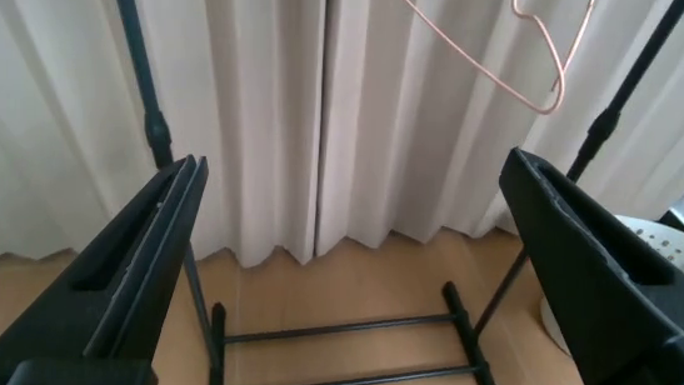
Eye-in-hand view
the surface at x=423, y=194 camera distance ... 139 centimeters
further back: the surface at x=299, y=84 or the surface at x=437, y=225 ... the surface at x=437, y=225
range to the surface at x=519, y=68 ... 113 centimeters
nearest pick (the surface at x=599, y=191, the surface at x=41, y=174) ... the surface at x=41, y=174
